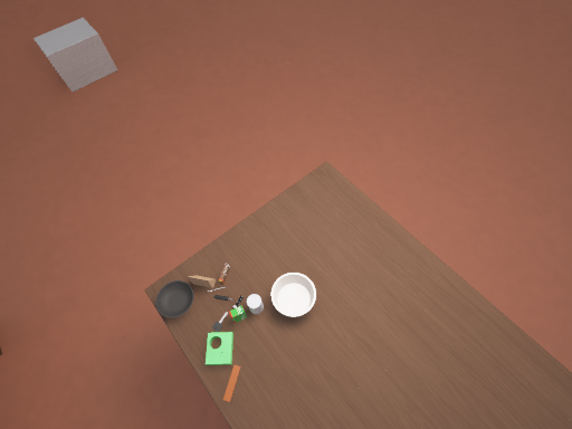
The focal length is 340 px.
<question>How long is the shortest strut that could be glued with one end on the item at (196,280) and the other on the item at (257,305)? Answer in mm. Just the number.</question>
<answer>110</answer>
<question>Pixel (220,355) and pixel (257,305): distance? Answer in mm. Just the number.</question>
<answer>144</answer>
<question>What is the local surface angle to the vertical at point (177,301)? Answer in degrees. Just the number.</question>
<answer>90</answer>
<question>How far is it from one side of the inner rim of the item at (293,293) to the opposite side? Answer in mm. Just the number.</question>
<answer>101</answer>
